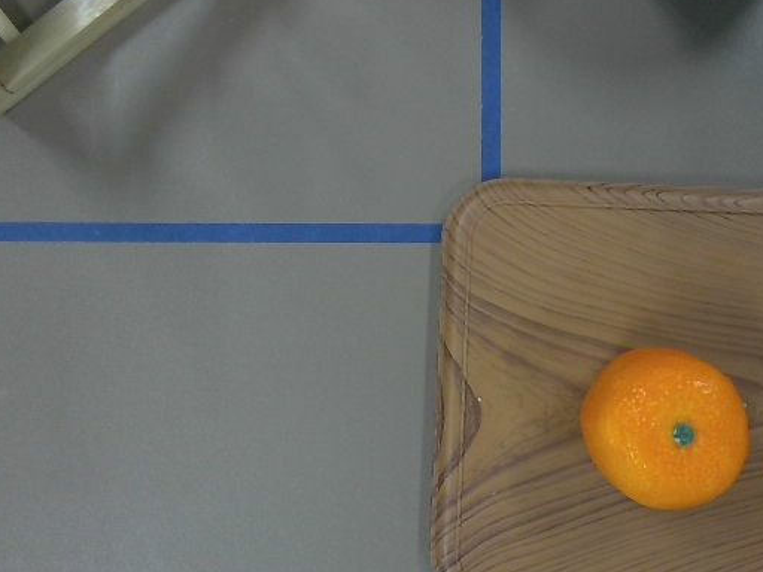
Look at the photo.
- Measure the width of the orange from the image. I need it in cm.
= 7.3
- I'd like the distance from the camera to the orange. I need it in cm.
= 29.8
